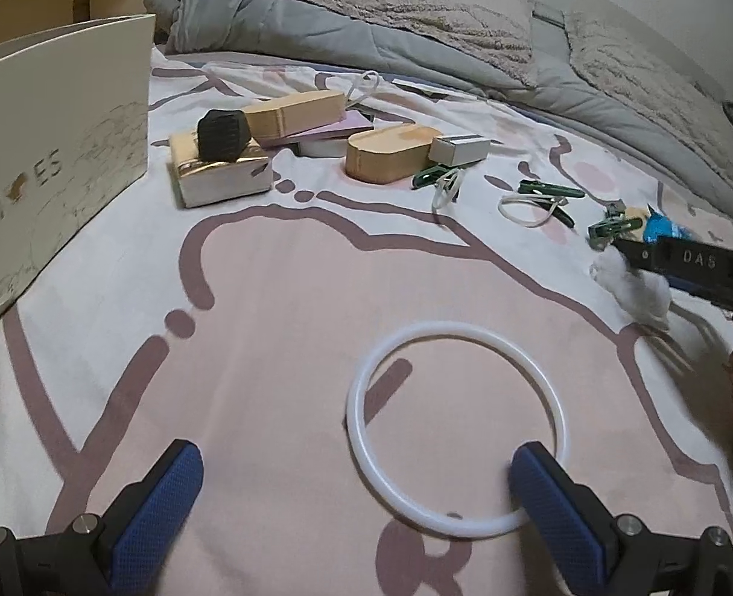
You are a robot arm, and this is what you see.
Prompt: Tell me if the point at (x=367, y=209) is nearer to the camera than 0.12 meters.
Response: no

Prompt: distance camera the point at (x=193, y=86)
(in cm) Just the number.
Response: 32.7

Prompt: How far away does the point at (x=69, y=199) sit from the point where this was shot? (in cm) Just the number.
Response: 14.6

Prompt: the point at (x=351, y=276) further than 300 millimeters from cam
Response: no

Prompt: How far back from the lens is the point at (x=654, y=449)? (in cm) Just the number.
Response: 11.8

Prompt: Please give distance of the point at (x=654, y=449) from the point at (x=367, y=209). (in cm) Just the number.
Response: 19.4

